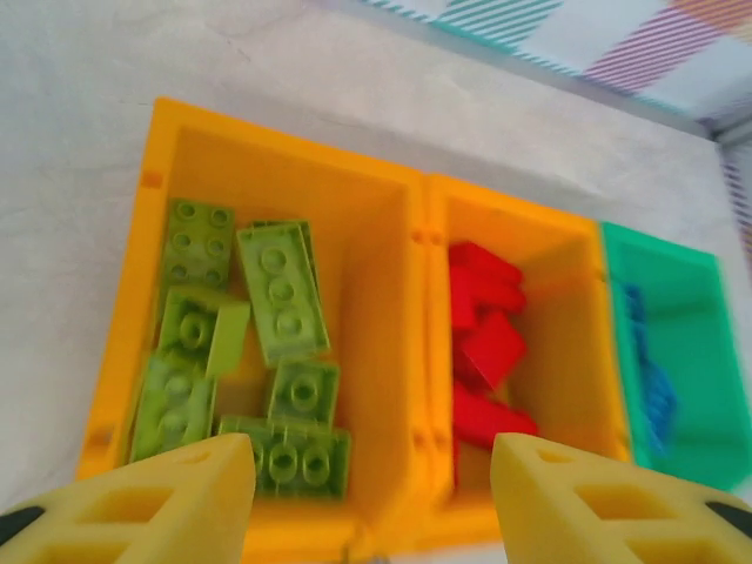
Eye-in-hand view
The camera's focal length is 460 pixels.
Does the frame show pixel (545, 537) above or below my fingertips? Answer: Below.
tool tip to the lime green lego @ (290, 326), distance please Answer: About 5.2 inches.
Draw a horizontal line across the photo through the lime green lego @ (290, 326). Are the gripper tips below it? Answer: Yes.
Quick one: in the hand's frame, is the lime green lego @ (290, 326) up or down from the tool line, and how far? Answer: 1.7 inches down.
